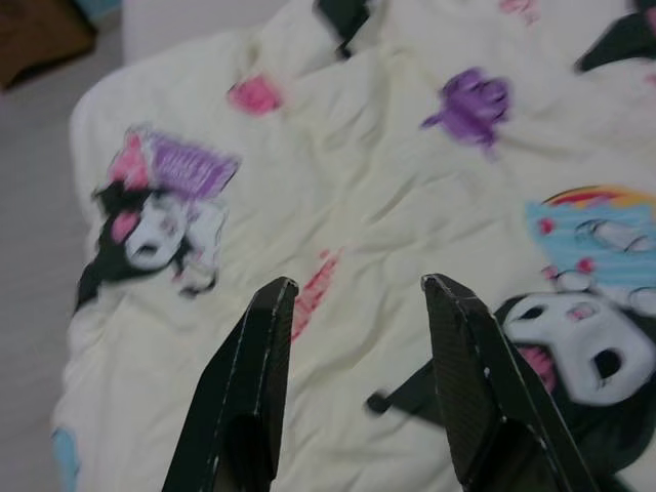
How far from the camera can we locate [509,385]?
7.1 centimetres

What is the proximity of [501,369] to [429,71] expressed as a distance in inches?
19.44

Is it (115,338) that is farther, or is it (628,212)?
(115,338)

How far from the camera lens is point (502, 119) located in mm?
456

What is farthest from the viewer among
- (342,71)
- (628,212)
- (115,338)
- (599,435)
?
(342,71)

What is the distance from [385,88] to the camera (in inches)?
19.81

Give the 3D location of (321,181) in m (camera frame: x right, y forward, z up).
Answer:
(-0.012, 0.473, 0.076)

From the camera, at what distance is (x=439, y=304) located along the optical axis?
0.105m

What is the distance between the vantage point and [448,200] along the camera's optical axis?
42.9 centimetres

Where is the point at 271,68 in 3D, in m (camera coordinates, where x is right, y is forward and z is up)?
(-0.080, 0.546, 0.237)

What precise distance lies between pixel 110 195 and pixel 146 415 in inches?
11.06

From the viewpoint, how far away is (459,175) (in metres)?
0.440

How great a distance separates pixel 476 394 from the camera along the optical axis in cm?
7.6

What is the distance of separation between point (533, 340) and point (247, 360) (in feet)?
1.054

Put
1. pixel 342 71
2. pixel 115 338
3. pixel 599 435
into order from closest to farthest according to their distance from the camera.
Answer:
pixel 599 435 → pixel 115 338 → pixel 342 71

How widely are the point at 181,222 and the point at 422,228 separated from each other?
0.895ft

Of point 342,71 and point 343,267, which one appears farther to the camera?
point 342,71

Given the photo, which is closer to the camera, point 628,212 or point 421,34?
point 628,212

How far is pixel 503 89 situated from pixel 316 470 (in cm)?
43.6

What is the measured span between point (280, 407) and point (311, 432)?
0.982 ft

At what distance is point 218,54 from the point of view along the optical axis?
572mm

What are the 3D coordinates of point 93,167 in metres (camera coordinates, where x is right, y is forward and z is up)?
(-0.329, 0.575, 0.113)

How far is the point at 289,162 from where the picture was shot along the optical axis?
0.490 meters
